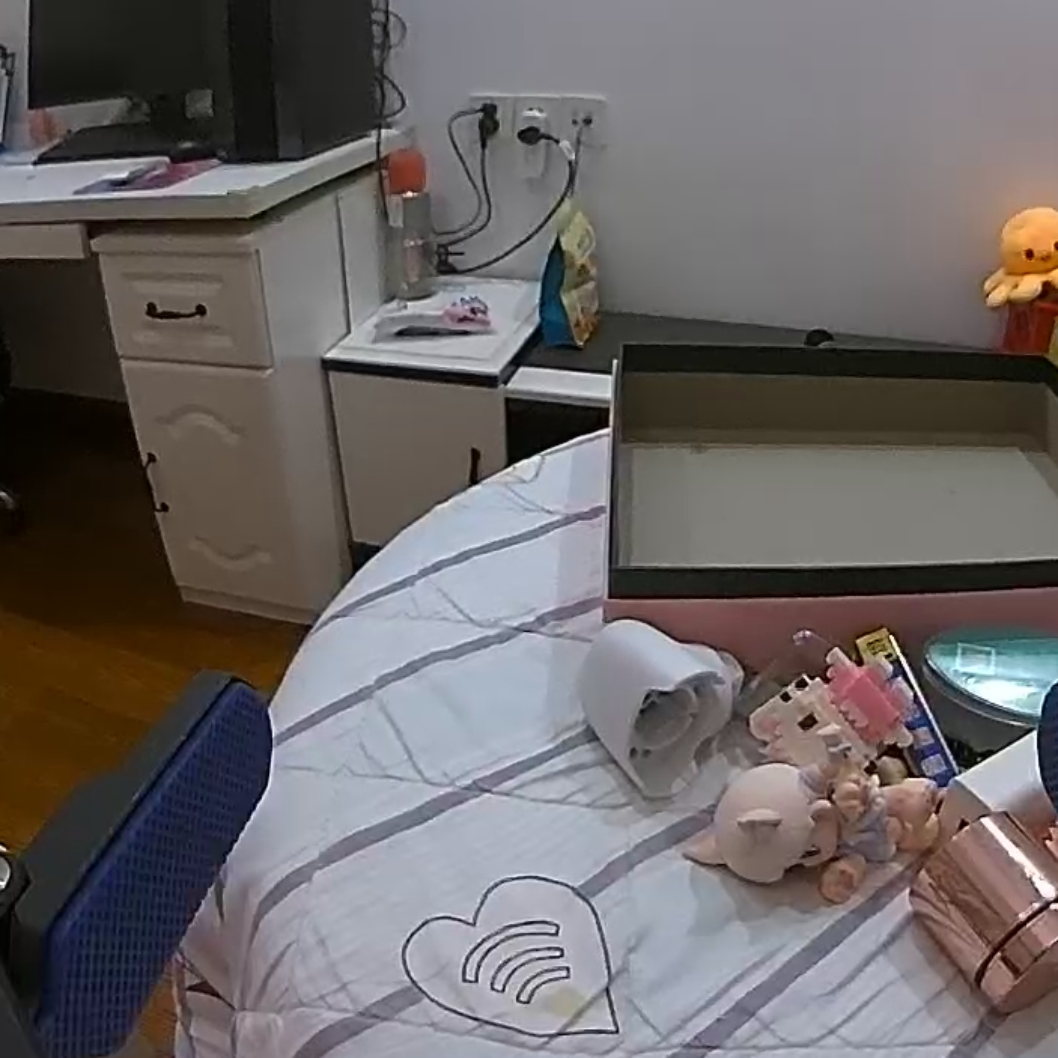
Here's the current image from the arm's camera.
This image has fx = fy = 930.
Question: How wide is the white roll seen at 655,699, so I know how far to open the claw (m)?
Answer: 0.054 m

Question: Work out which of the rose-gold cylinder and the white roll seen at 655,699 is closer to the camera.
Answer: the rose-gold cylinder

Question: Camera-to-pink box range (m)?
Answer: 0.507 m

